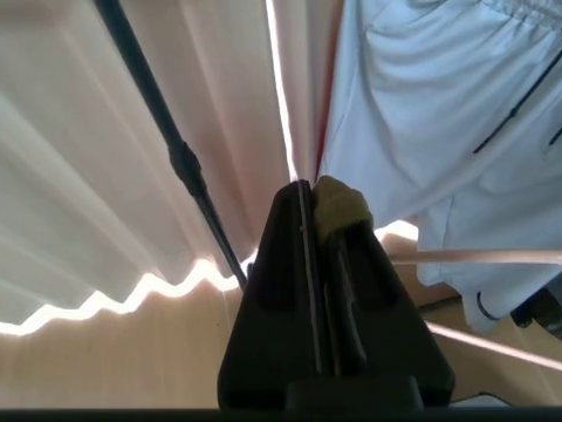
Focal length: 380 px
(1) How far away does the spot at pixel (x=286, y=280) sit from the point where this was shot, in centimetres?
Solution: about 9.5 centimetres
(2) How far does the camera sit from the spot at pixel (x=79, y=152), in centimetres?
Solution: about 67.0 centimetres
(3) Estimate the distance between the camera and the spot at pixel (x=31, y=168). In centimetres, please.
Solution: about 74.5 centimetres
